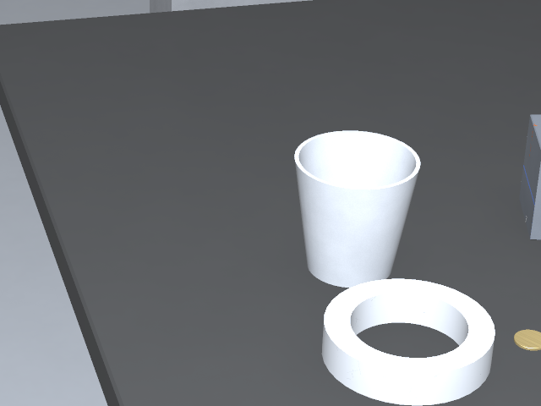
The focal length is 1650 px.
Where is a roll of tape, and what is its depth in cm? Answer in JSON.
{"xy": [405, 372], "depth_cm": 101.0}
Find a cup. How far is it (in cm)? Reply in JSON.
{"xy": [353, 216], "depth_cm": 110.0}
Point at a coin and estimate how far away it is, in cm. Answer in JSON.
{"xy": [528, 339], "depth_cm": 108.7}
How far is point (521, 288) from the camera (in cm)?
114.6
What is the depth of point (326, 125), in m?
1.355
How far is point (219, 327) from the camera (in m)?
1.088
